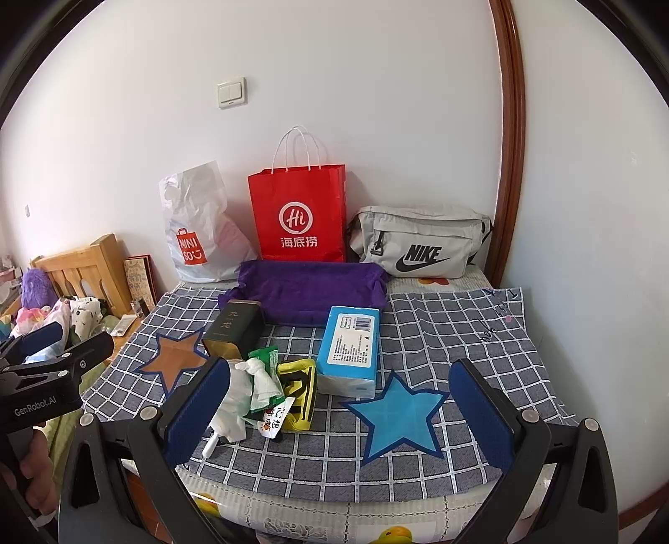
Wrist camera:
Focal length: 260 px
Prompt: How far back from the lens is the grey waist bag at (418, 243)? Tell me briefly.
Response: Looks like 611 millimeters.

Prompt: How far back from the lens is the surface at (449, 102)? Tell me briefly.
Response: Looks like 536 millimeters.

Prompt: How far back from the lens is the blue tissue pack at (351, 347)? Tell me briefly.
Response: Looks like 389 millimeters.

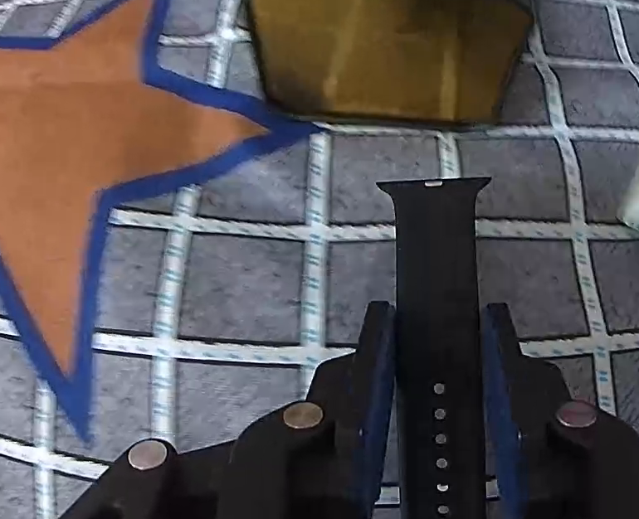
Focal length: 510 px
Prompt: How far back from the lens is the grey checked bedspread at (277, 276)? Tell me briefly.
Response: Looks like 150 millimeters.

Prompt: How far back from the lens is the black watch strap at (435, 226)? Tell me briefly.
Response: Looks like 128 millimeters.

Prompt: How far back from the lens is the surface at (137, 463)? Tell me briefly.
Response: Looks like 77 millimeters.

